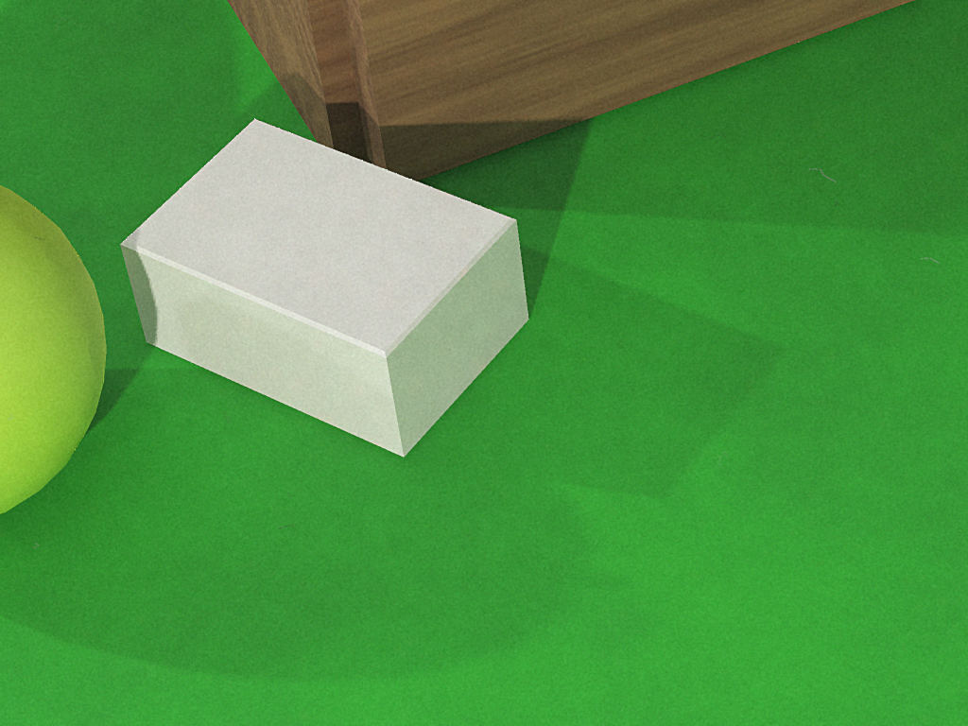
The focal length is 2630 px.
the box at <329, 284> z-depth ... 54.4 centimetres
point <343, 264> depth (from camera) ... 54.8 centimetres
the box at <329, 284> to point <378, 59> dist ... 6.3 centimetres
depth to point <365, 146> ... 61.4 centimetres
